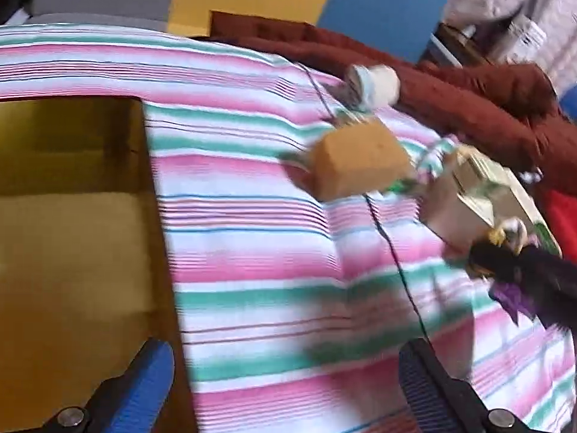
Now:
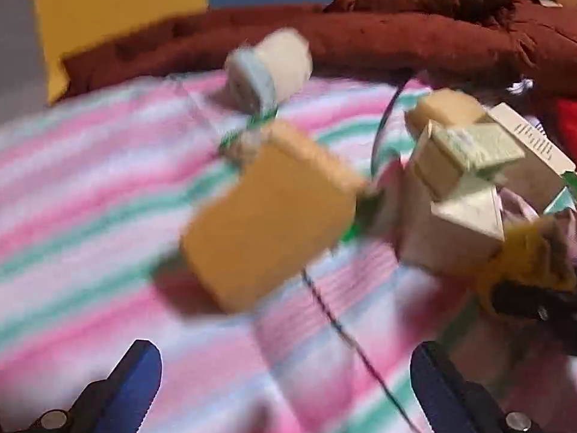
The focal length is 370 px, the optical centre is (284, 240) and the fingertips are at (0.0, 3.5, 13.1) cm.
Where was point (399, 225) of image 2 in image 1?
[425, 199]
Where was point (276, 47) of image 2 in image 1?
[381, 74]
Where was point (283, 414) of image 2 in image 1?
[333, 259]
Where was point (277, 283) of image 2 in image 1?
[348, 194]
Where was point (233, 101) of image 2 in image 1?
[340, 95]
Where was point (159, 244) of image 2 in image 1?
[286, 146]
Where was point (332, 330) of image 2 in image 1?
[375, 227]
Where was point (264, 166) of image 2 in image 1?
[358, 128]
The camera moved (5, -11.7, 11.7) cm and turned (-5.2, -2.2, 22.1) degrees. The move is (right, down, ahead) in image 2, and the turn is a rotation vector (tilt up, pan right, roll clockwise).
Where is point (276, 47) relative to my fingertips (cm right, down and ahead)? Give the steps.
Match in image 1: (381, 74)
Lens distortion: too large to triangulate
Depth by eye ≈ 27.2 cm
Right of the camera ≈ -0.7 cm
Down from the camera ≈ -15.7 cm
From the fingertips = (right, down, depth) - fingertips = (-0.7, -15.7, 27.2) - (0.0, 3.5, 13.1) = (-0.7, -19.2, 14.1) cm
Between the fingers? no
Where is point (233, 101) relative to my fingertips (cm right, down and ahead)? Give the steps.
Match in image 1: (340, 95)
Lens distortion: too large to triangulate
Depth by eye ≈ 29.7 cm
Right of the camera ≈ -4.4 cm
Down from the camera ≈ -11.8 cm
From the fingertips = (right, down, depth) - fingertips = (-4.4, -11.8, 29.7) - (0.0, 3.5, 13.1) = (-4.4, -15.3, 16.6) cm
Between the fingers? no
